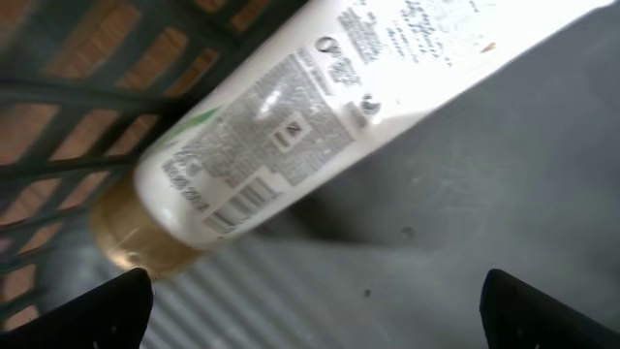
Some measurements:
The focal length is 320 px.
The grey basket at column 504, row 174 lies at roughly 14.5cm from the camera.
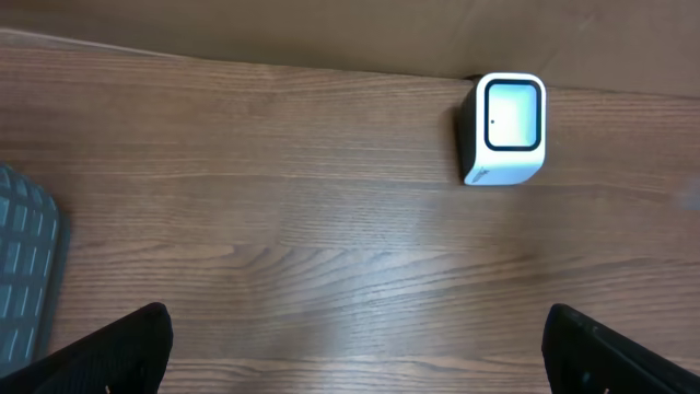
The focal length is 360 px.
The scanner at column 503, row 129 lies at roughly 41.8cm from the camera.
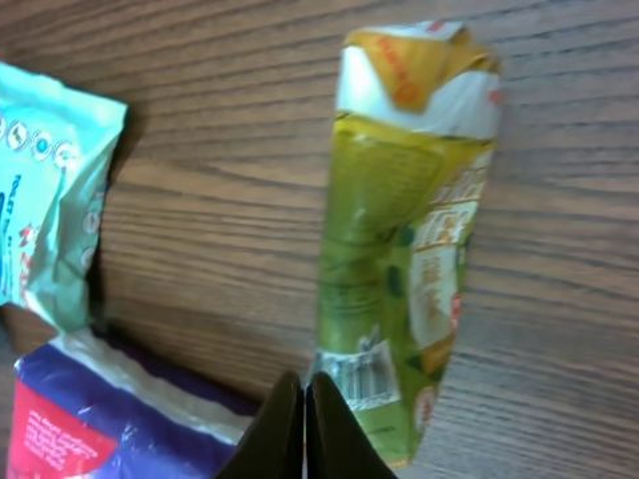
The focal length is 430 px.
The teal packet at column 37, row 200 lies at roughly 18.7cm from the camera.
